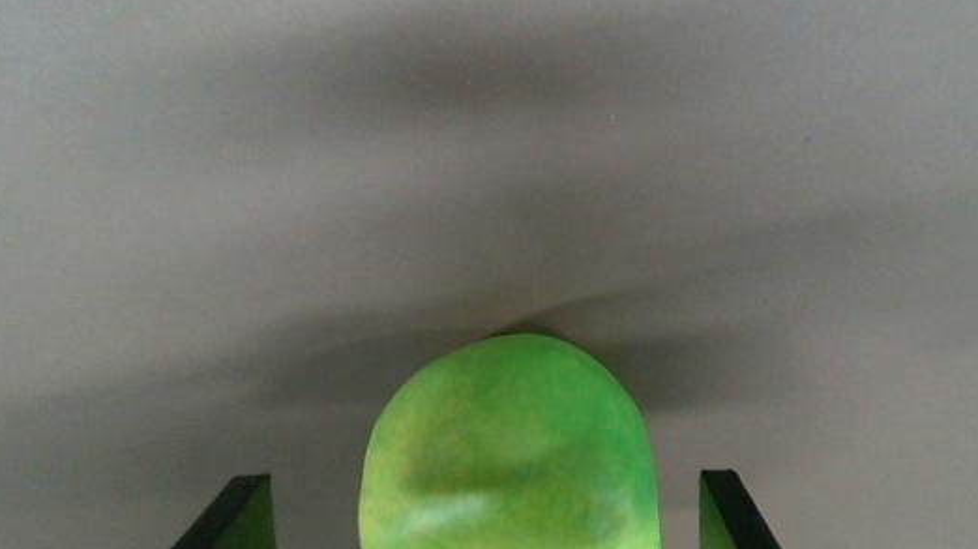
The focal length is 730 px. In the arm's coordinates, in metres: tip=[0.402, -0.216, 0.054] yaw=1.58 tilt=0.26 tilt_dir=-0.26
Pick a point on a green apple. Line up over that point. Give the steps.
Green apple: pixel (508, 497)
Where the gripper would land: (486, 486)
Offset right in the picture ≈ 0.005 m
Offset up in the picture ≈ -0.003 m
Picture right, in the arm's axes = (cos(yaw), sin(yaw)) = (cos(1.58), sin(1.58)) = (-0.009, 1.000)
Picture up, in the arm's axes = (-sin(yaw), cos(yaw)) = (-1.000, -0.009)
Move = offset right × picture right + offset up × picture up = 0.005 × (-0.009, 1.000) + (-0.003) × (-1.000, -0.009) = (0.003, 0.005) m
Target = tip + move = (0.402, -0.216) + (0.003, 0.005) = (0.405, -0.211) m
Length of the move = √(0.003² + 0.005²) = 0.006 m
Already lined up (within 0.02 m)? 0.006 < 0.02, so yes
